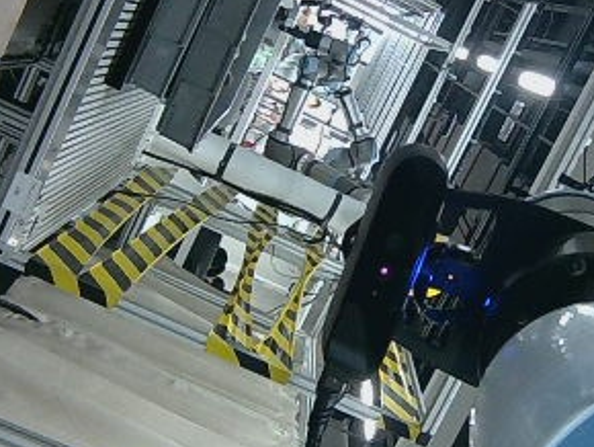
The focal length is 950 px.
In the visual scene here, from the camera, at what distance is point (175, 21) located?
2.064 metres

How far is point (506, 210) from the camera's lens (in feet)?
1.089

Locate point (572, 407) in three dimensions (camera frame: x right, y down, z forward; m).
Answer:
(0.045, 0.030, 0.151)

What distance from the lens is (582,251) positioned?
0.303m

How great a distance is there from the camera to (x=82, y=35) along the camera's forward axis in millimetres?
1779

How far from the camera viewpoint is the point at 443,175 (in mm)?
328

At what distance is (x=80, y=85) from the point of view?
1.819m

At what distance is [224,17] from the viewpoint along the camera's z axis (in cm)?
214.3

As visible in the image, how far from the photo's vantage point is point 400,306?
12.93 inches

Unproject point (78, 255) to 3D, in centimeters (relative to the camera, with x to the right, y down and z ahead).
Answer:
(-47.9, 7.0, 218.2)

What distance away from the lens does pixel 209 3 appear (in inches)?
84.41
